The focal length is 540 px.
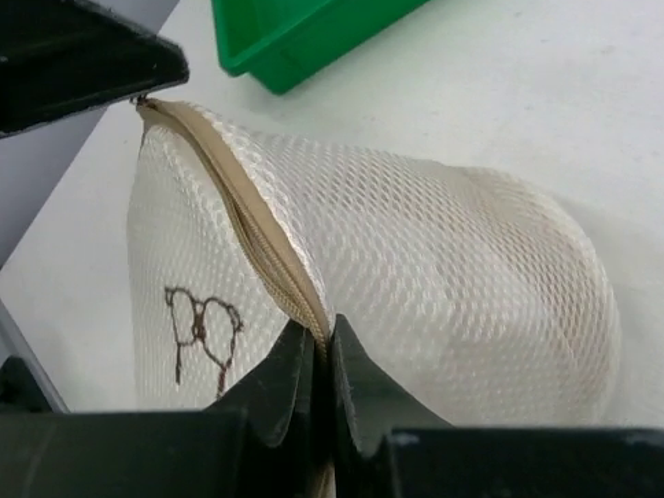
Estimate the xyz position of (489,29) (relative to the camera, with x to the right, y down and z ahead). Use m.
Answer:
(0.115, -0.161, 0.396)

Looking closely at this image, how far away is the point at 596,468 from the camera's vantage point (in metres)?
0.032

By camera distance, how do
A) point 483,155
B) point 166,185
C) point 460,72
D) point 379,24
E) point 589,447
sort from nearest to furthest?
point 589,447, point 166,185, point 483,155, point 460,72, point 379,24

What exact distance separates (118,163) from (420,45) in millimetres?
354

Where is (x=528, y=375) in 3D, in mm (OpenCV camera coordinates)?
(74, 48, 204)

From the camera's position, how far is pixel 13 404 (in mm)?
497

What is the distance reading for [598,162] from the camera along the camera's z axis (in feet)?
1.035

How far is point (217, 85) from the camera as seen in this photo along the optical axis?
0.550m

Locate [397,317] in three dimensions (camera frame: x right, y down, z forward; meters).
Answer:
(0.020, 0.021, 0.169)

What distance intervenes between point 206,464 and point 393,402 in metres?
0.057

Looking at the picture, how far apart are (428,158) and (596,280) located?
0.167 m

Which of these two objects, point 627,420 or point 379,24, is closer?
point 627,420

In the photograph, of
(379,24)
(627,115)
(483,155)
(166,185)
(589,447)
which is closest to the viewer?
(589,447)

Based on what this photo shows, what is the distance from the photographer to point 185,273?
18.4 cm

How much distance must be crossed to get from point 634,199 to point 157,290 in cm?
25.5

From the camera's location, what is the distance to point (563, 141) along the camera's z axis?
33.1 centimetres

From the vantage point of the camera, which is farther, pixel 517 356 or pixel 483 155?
pixel 483 155

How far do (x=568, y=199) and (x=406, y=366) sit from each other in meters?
0.198

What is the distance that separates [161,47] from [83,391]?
37.1cm

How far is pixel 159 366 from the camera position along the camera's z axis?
20.8 centimetres

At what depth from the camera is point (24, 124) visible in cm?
19.9

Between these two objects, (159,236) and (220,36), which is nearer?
(159,236)

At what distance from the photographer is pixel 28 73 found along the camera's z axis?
7.69 inches
